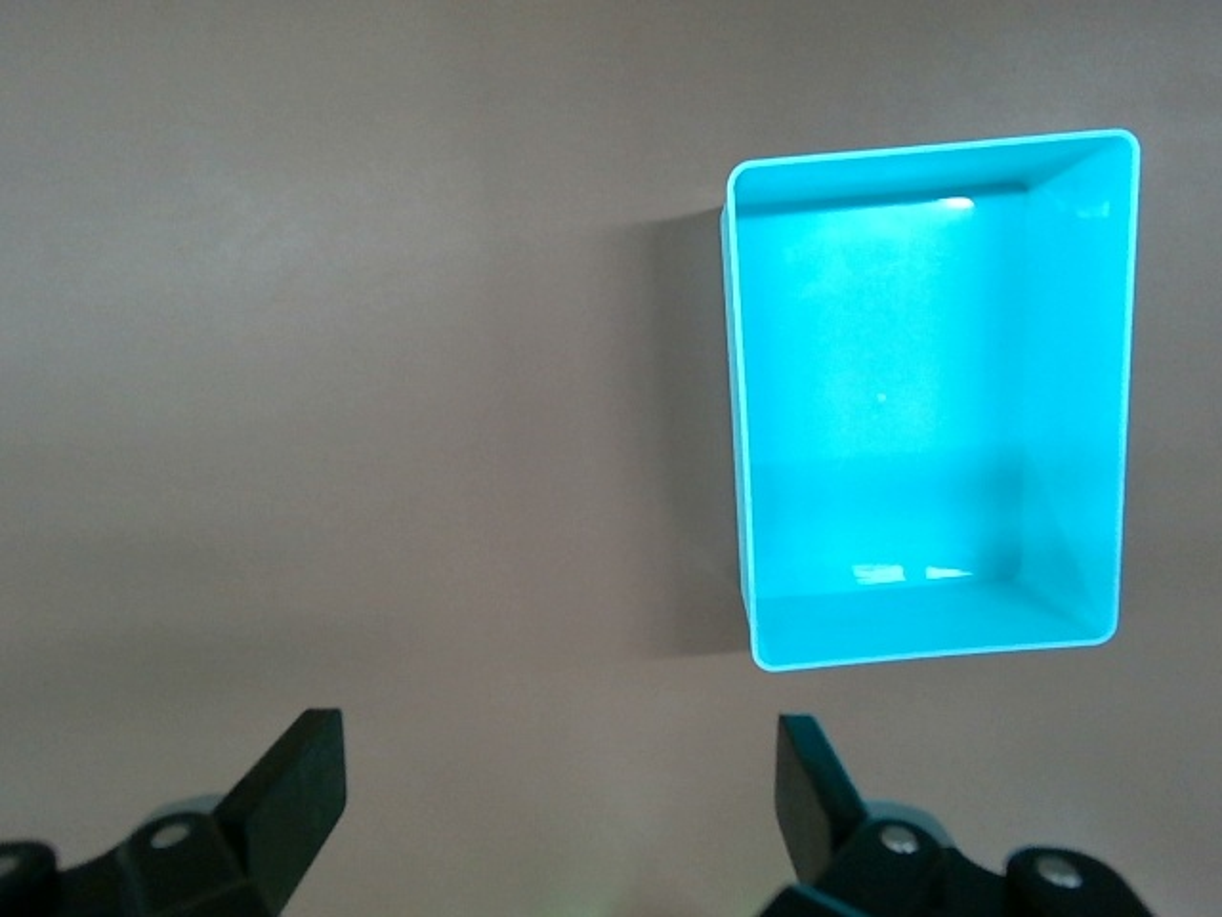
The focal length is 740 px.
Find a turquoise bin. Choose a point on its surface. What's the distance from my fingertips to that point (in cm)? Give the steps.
Where the fingertips would meet: pixel (566, 730), depth ≈ 16.4 cm
Turquoise bin: pixel (930, 297), depth ≈ 53.9 cm
Ahead = object depth − fingertip depth = 53.9 − 16.4 = 37.5 cm
Right of the fingertips ≈ 24.2 cm
Down from the fingertips ≈ -18.0 cm
Distance = √(ahead² + right² + down²) = √(37.5² + 24.2² + (-18.0)²) = 48.1 cm
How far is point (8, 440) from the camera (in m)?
0.56
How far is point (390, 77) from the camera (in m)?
0.51
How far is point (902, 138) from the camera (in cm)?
52.0
